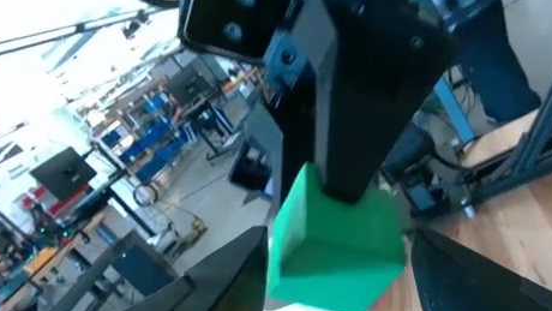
[request] If you measured straight from the spot at pixel column 175, row 69 to the spot at pixel column 154, row 117 with a ruler, what would you get?
[reply] 0.77 metres or so.
[request] Of the two, the spot at pixel column 544, row 117 and the spot at pixel column 129, row 179, which one is farther back?
[reply] The spot at pixel column 129, row 179 is further.
[request] In this picture, how far from the camera is the spot at pixel column 150, row 240?
[reply] Approximately 4.29 metres.
[request] Hey, which is nearer the camera, the spot at pixel column 261, row 211 or the spot at pixel column 79, row 67?
[reply] The spot at pixel column 261, row 211 sits closer.
[request] how far away is the spot at pixel column 154, row 117 from the camera in this shot
[reply] Roughly 5.16 metres from the viewpoint.
[request] What's the z-distance of the spot at pixel column 175, row 69 from the camera?
[reply] Somewhere near 5.47 metres.
[request] what's the real distance the spot at pixel column 544, row 117 to the spot at pixel column 79, row 67
[reply] It comes to 5.26 metres.
